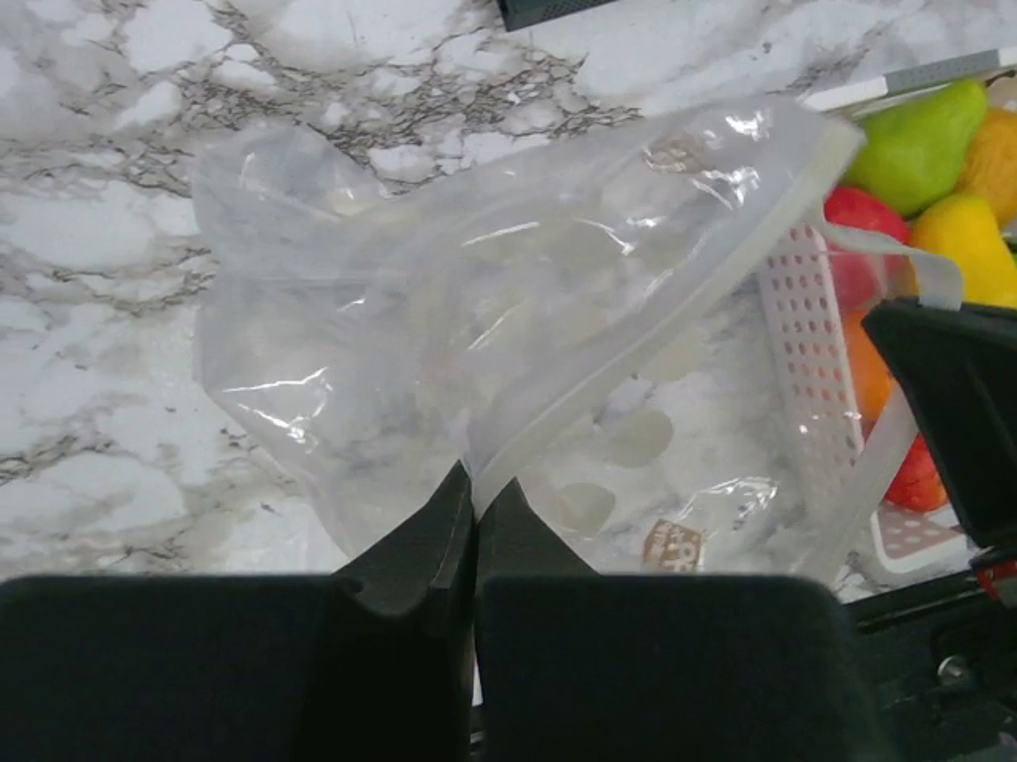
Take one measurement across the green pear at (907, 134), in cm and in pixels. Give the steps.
Real size ~ 6.5 cm
Endpoints: (866, 117), (964, 158)
Apparent size = sqrt((964 - 866)**2 + (158 - 117)**2) = 106 px
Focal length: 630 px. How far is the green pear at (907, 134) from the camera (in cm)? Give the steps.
Depth = focal length * real size / apparent size = 630 * 6.5 / 106 = 38.6 cm
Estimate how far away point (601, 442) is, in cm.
43.0
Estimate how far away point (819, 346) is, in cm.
38.4
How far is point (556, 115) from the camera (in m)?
0.40
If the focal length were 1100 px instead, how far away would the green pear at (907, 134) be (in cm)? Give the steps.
Depth = focal length * real size / apparent size = 1100 * 6.5 / 106 = 67.5 cm
